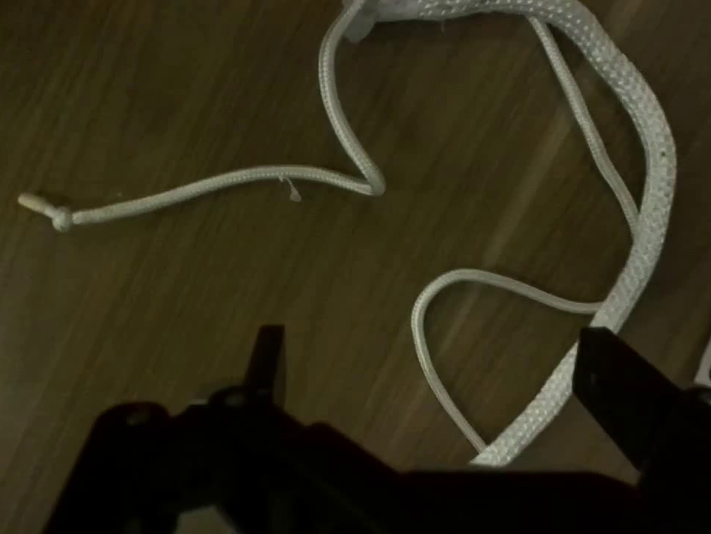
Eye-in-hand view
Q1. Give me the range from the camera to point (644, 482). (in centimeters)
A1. The depth is 8.5 cm.

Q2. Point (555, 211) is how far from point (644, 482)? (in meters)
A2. ~0.228 m

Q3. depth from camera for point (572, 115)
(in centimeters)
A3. 29.0 cm.

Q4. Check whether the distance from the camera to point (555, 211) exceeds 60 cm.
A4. no

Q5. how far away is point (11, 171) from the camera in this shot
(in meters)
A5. Somewhere near 0.247 m.

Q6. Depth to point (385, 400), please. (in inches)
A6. Roughly 11.5 in.

